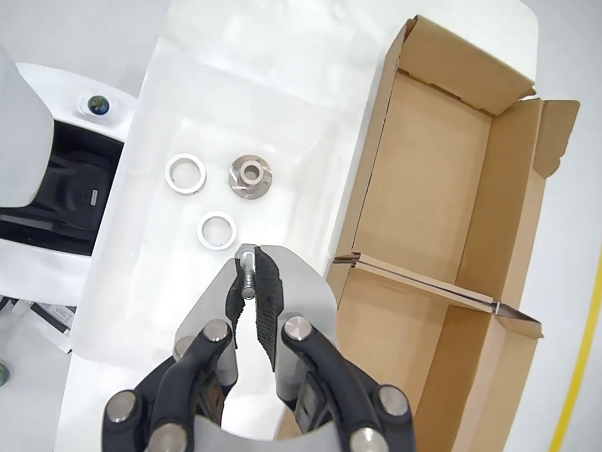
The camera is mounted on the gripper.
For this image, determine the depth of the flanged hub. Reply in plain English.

In camera coordinates, the flanged hub has a depth of 34.0 cm.

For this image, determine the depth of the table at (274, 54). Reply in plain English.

In camera coordinates, the table has a depth of 35.3 cm.

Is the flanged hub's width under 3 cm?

Nope

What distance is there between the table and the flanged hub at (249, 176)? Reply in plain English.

The actual distance between the table and the flanged hub is close to 17.5 cm.

